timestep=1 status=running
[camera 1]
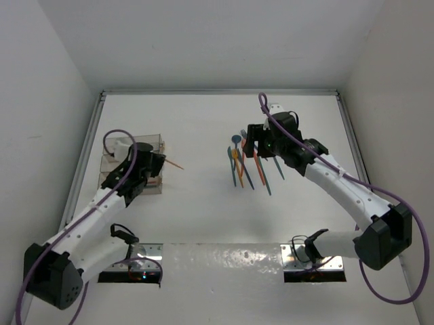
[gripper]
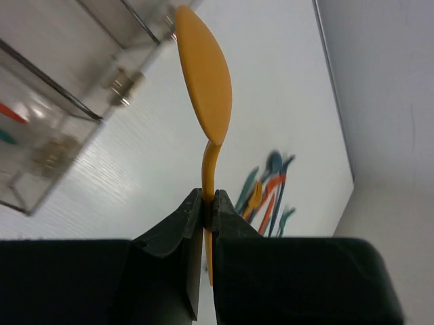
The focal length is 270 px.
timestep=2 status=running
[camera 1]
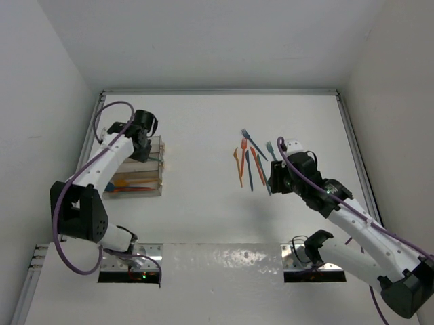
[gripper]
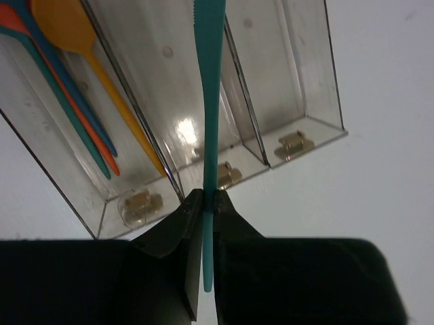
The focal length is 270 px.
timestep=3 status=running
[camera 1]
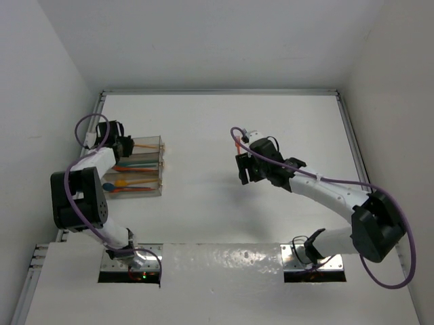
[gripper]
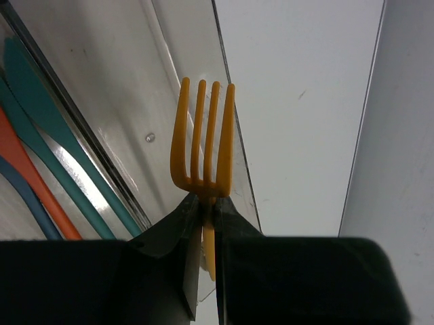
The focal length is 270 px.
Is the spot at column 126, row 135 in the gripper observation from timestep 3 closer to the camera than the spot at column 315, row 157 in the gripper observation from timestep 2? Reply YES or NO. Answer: YES
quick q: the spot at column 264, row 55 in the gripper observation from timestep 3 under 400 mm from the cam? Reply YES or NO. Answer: YES
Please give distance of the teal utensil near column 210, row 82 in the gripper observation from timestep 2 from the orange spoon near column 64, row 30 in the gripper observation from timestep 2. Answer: about 143 mm
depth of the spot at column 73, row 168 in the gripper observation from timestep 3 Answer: about 166 mm
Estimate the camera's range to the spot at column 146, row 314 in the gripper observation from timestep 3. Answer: about 53 mm
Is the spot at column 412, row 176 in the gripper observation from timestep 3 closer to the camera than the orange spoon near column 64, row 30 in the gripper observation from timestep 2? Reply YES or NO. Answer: NO
